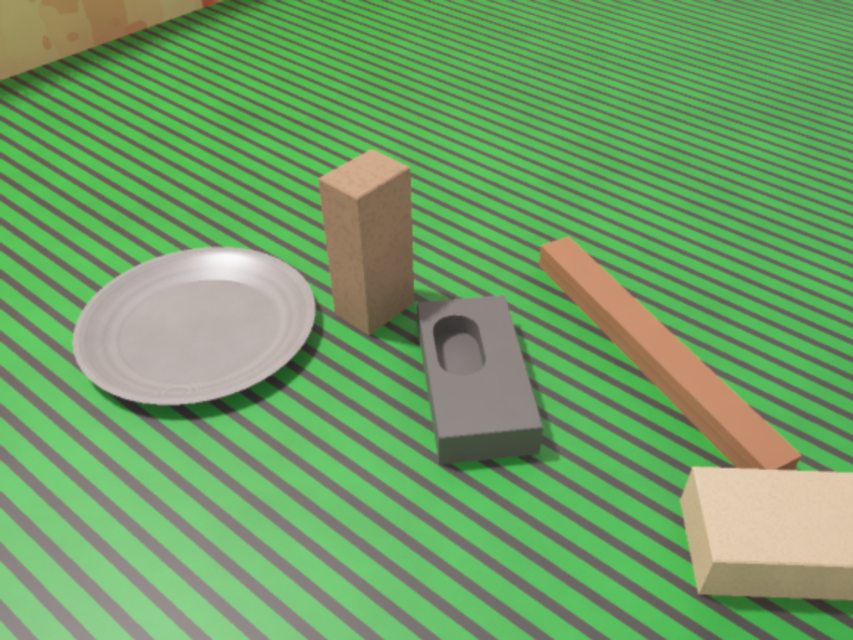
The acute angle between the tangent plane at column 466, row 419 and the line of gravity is 90°.
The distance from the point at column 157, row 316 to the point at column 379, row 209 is 156 mm.
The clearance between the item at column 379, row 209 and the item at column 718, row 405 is 88 mm.
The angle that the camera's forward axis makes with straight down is 48°.
